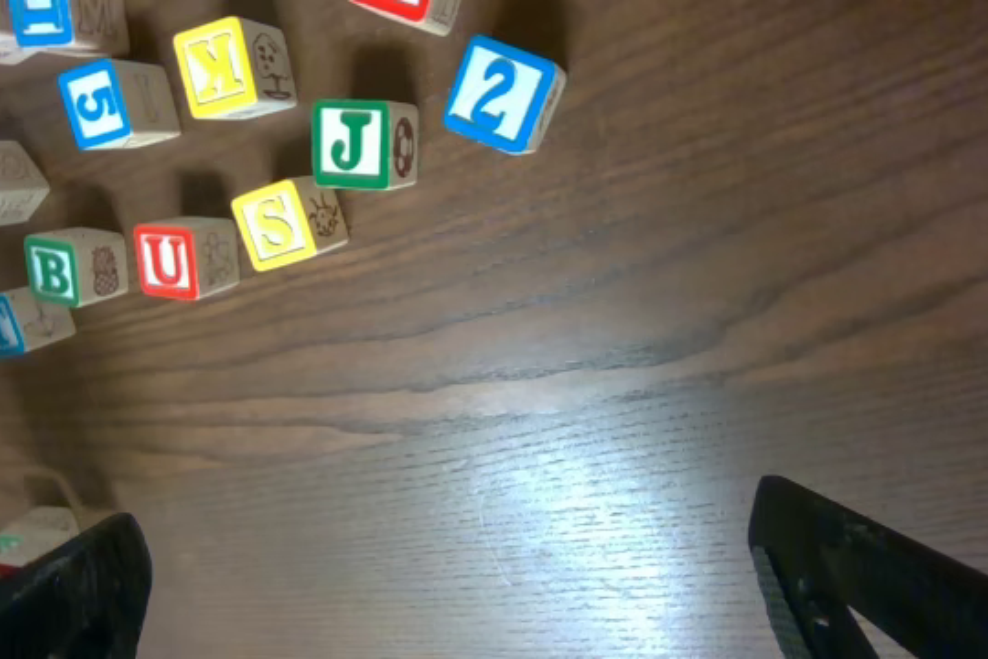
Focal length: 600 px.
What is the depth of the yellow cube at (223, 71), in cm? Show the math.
Actual span: about 4.1 cm
Edge pixels: (183, 82), (287, 56)
Span in the image = sqrt((287 - 183)^2 + (82 - 56)^2) = 107 px
Distance = focal length * actual span / span in the image = 600 * 4.1 / 107 = 23.0 cm
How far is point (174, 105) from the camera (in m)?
0.260
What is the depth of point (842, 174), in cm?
19.1
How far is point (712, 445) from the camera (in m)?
0.230
